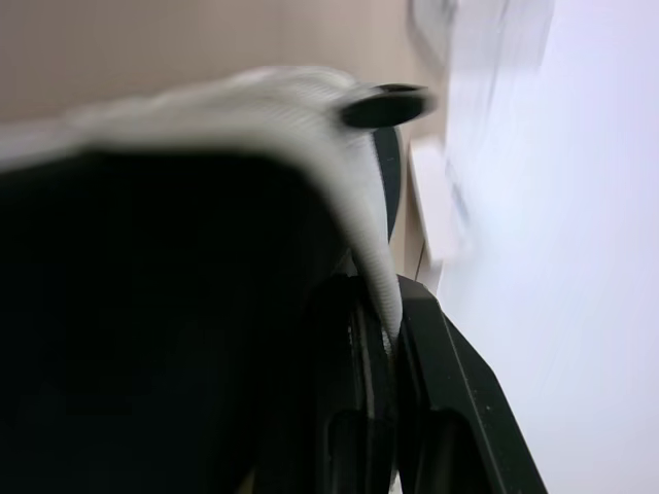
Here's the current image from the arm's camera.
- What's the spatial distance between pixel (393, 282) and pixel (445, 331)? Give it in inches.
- 0.5 inches
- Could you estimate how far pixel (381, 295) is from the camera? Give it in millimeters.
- 67 millimeters
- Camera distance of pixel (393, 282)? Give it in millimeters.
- 68 millimeters
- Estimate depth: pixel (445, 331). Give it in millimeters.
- 66 millimeters
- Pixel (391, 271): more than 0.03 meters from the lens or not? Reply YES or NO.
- YES
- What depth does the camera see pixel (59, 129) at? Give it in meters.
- 0.084 meters
